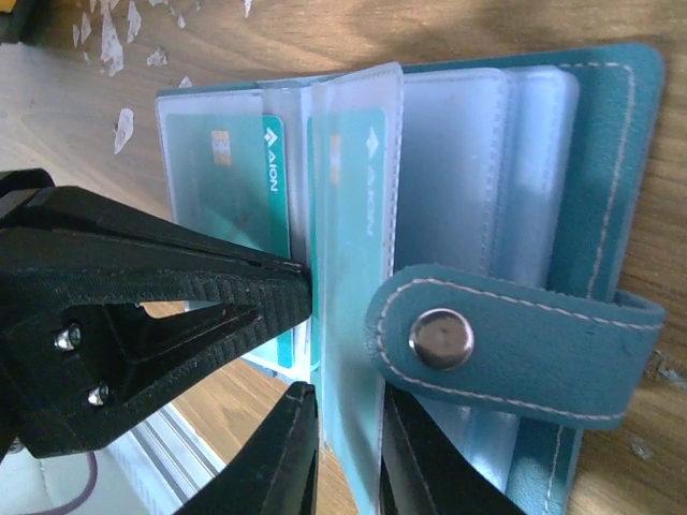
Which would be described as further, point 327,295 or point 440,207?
point 327,295

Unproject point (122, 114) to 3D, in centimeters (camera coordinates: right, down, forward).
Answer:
(-11.5, -7.5, 21.5)

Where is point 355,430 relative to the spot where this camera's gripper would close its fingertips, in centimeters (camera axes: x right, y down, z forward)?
(0.2, 0.6, 0.0)

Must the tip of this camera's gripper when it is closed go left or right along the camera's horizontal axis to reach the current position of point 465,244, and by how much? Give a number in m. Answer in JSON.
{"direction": "right", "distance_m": 0.023}

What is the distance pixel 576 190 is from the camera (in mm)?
77

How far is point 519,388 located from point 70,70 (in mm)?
305

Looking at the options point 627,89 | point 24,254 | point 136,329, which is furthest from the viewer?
point 136,329

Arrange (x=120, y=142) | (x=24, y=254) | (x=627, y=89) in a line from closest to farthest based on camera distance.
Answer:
(x=627, y=89)
(x=24, y=254)
(x=120, y=142)

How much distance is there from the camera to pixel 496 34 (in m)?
0.08

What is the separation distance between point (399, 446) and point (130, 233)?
0.09 meters

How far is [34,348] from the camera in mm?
101

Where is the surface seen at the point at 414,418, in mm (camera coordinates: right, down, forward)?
(12, 28, 73)

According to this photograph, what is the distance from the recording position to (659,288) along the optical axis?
74 mm

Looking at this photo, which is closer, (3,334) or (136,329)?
(3,334)

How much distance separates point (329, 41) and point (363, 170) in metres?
0.05

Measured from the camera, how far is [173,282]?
10.7 cm

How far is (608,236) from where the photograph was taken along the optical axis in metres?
0.07

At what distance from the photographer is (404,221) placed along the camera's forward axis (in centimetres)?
9.2

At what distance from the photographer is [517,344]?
0.217ft

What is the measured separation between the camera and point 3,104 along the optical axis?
400 mm

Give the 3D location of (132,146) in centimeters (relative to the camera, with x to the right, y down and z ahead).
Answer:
(-11.0, -5.8, 21.5)

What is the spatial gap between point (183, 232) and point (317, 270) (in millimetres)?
42

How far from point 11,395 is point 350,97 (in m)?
0.11

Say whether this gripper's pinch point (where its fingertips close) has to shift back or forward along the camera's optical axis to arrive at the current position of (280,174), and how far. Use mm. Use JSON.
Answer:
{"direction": "forward", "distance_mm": 26}

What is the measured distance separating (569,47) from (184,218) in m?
0.13

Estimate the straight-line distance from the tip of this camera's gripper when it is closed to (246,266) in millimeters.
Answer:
48

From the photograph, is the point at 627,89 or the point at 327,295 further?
the point at 327,295
